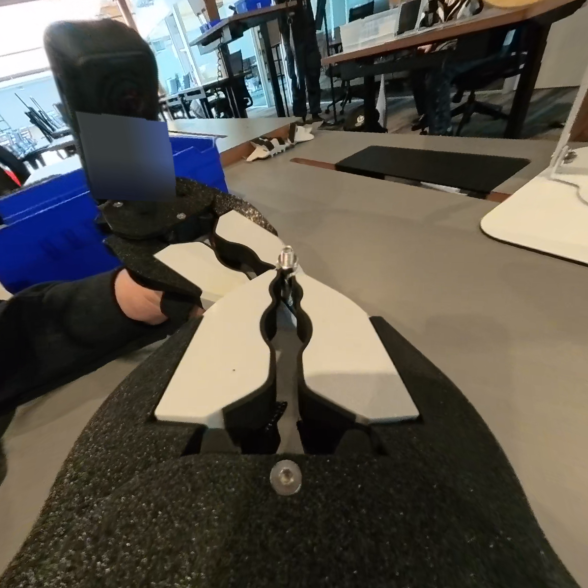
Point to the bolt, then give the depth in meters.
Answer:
(287, 259), 0.130 meters

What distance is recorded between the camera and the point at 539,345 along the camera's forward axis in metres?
0.167

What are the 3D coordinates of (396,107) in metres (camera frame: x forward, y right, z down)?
(3.432, 1.290, -2.367)

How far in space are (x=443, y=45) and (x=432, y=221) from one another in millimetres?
1991

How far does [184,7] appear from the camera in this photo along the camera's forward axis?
458.4 cm

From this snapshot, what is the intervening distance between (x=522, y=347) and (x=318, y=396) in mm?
168

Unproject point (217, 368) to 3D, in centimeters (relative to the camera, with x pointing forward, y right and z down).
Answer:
(7.4, -2.2, 2.1)

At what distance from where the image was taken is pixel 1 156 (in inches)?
74.70

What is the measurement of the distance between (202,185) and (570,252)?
0.284 metres

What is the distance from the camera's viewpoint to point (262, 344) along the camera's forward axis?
0.269 ft

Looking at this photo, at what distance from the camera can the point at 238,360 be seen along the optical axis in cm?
7.7

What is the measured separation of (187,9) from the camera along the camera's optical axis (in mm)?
4560

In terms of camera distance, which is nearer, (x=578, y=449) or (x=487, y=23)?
(x=578, y=449)

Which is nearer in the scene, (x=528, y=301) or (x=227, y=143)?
(x=528, y=301)

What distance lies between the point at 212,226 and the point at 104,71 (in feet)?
0.297

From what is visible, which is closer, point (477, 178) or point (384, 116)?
point (477, 178)

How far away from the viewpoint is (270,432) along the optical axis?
160 millimetres

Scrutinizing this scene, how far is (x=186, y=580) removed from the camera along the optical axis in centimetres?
3.7
